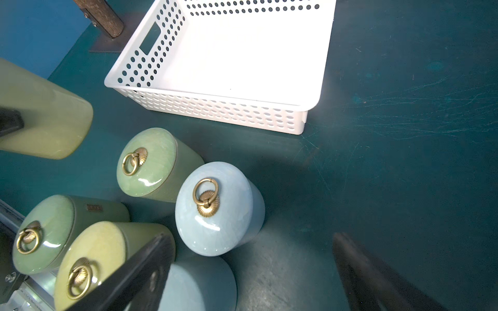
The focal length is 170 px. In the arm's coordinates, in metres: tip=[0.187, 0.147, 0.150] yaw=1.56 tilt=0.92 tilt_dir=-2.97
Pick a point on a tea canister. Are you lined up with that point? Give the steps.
Tea canister: at (220, 203)
Where the gripper would land if it went straight down: (275, 240)
Gap right in the image ≈ -0.040 m
Gap up in the image ≈ 0.031 m
Image right, in the arm's axes = (cos(yaw), sin(yaw)) = (cos(1.56), sin(1.56)) = (0.011, 1.000)
Image up, in the arm's axes = (-sin(yaw), cos(yaw)) = (-1.000, 0.011)
Move = gap right × image right + gap up × image up = -0.040 × (0.011, 1.000) + 0.031 × (-1.000, 0.011) = (-0.031, -0.040) m
Goal = tip + move = (0.187, 0.147) + (-0.031, -0.040) = (0.156, 0.107) m
Length of the move = √((-0.031)² + (-0.040)²) = 0.051 m
Lined up (within 0.02 m)? 0.051 ≥ 0.02, so no
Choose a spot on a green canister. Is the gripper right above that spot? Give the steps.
Green canister: at (158, 161)
Where the gripper would land if it went straight down: (275, 240)
Gap right in the image ≈ -0.123 m
Gap up in the image ≈ 0.078 m
Image right, in the arm's axes = (cos(yaw), sin(yaw)) = (cos(1.56), sin(1.56)) = (0.011, 1.000)
Image up, in the arm's axes = (-sin(yaw), cos(yaw)) = (-1.000, 0.011)
Move = gap right × image right + gap up × image up = -0.123 × (0.011, 1.000) + 0.078 × (-1.000, 0.011) = (-0.079, -0.122) m
Goal = tip + move = (0.187, 0.147) + (-0.079, -0.122) = (0.108, 0.025) m
Length of the move = √((-0.079)² + (-0.122)²) = 0.145 m
Lined up (within 0.02 m)? 0.145 ≥ 0.02, so no
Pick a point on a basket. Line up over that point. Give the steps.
Basket: at (227, 62)
Where the gripper would land if it went straight down: (275, 240)
Gap right in the image ≈ -0.078 m
Gap up in the image ≈ 0.304 m
Image right, in the arm's axes = (cos(yaw), sin(yaw)) = (cos(1.56), sin(1.56)) = (0.011, 1.000)
Image up, in the arm's axes = (-sin(yaw), cos(yaw)) = (-1.000, 0.011)
Move = gap right × image right + gap up × image up = -0.078 × (0.011, 1.000) + 0.304 × (-1.000, 0.011) = (-0.305, -0.075) m
Goal = tip + move = (0.187, 0.147) + (-0.305, -0.075) = (-0.118, 0.072) m
Length of the move = √((-0.305)² + (-0.075)²) = 0.314 m
Already lined up (within 0.02 m)? 0.314 ≥ 0.02, so no
